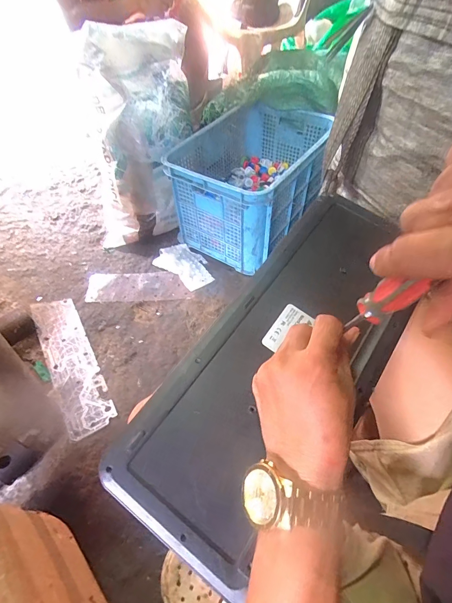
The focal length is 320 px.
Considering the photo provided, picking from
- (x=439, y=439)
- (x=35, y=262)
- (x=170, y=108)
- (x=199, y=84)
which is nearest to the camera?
(x=439, y=439)

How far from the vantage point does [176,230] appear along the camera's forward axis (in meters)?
1.103

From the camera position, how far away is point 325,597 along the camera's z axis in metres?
0.199

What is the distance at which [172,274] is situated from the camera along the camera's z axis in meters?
1.027

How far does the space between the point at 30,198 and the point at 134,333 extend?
76.7 cm

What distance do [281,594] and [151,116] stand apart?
3.230ft

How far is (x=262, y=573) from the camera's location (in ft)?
0.722

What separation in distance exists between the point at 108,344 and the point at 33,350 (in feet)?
0.619

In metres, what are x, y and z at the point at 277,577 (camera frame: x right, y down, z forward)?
(0.034, 0.182, 0.211)

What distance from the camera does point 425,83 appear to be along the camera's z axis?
1.534ft

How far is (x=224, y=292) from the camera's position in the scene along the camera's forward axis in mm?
988

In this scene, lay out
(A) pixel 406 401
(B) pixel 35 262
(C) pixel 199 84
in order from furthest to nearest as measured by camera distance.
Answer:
(C) pixel 199 84, (B) pixel 35 262, (A) pixel 406 401

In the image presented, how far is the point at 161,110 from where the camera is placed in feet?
2.893

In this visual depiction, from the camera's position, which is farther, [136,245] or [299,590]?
[136,245]

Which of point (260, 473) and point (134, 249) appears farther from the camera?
point (134, 249)

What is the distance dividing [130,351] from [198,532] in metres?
0.649

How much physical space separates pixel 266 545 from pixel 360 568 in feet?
0.369

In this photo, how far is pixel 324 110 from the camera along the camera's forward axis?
1039mm

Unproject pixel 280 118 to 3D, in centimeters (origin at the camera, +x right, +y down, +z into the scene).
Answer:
(18.7, -62.3, 109.4)

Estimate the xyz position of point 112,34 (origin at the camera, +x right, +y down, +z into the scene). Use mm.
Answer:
(-271, -635, 763)

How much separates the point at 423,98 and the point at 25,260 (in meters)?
1.101

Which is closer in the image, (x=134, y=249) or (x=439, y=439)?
(x=439, y=439)

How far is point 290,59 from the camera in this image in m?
1.154
